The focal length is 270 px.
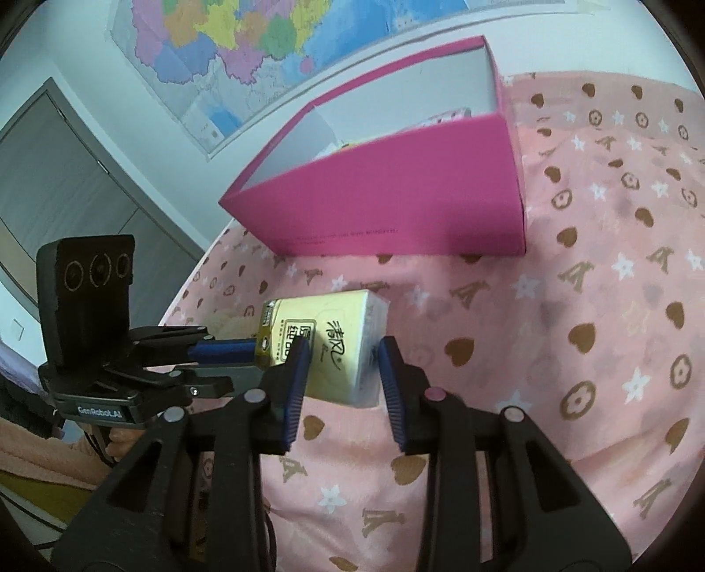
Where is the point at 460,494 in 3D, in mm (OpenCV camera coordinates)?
(25, 46, 40)

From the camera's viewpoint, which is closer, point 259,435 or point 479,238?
point 259,435

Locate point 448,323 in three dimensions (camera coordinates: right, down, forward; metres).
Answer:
(0.066, 0.028, 0.161)

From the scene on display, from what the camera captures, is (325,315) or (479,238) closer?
(325,315)

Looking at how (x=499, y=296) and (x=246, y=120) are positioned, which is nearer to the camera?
(x=499, y=296)

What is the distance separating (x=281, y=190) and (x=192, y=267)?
138.0cm

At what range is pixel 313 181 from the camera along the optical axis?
182 millimetres

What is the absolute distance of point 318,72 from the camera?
34.5cm

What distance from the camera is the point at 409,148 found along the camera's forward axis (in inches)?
5.06

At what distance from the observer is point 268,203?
0.763ft

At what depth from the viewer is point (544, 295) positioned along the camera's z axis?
131 millimetres

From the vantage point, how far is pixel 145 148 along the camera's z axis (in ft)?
2.62

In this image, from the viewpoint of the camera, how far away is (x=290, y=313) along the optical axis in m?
0.14

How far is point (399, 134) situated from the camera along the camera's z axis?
12.4 centimetres

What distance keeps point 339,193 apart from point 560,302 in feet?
0.53

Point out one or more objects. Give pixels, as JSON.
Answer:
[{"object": "bedspread", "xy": [595, 352]}, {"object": "grey door", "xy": [49, 185]}, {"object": "map", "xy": [229, 44]}]

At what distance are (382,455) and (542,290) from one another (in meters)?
0.14

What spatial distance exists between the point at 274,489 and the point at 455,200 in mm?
226
